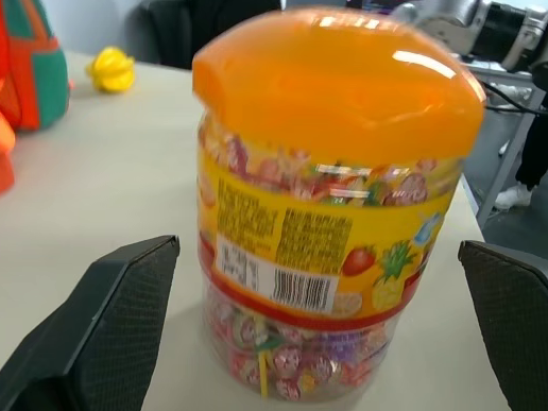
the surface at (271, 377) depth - 18.4 centimetres
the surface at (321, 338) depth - 16.3 centimetres
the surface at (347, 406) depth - 19.6 centimetres
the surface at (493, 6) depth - 39.6 centimetres
